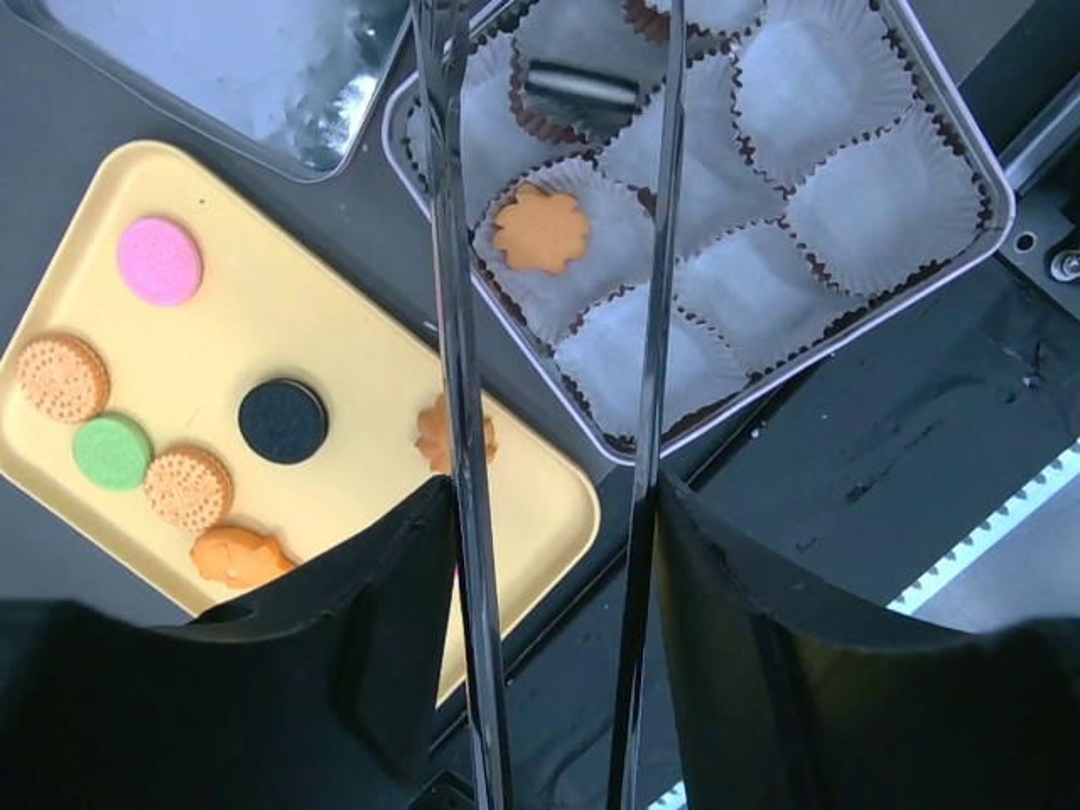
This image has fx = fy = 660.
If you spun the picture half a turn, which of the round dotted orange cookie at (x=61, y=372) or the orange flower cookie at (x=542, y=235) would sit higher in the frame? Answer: The round dotted orange cookie
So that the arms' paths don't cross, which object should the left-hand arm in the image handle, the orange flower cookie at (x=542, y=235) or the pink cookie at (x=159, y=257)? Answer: The pink cookie
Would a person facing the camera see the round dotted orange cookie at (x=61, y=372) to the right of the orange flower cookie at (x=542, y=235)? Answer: Yes
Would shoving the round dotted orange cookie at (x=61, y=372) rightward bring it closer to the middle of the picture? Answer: Yes
